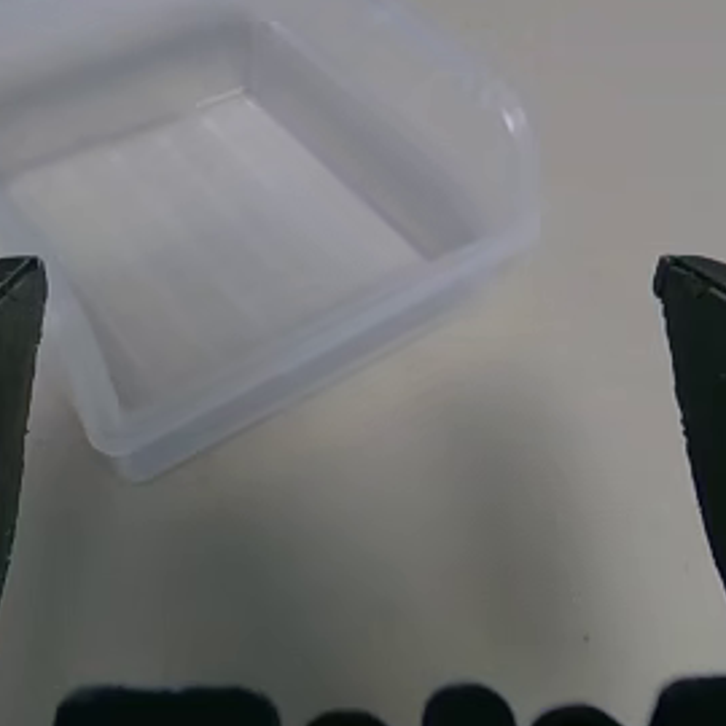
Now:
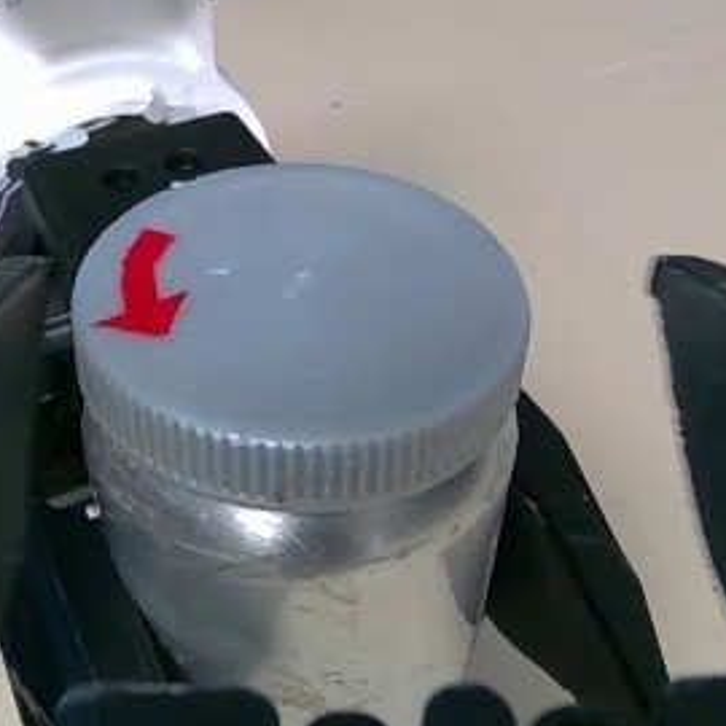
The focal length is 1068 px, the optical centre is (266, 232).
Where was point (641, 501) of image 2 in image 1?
out of view
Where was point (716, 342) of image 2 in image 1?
on the gripper
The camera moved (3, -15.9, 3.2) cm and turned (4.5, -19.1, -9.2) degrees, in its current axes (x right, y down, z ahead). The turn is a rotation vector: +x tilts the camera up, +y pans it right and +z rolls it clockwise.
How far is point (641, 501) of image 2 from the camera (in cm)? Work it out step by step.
Same point in image 1: out of view, so can't triangulate
Estimated depth ~ 30.8 cm
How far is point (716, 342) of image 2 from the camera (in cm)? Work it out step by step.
Same point in image 1: it moves with the camera, so can't triangulate
Estimated depth ~ 10.9 cm
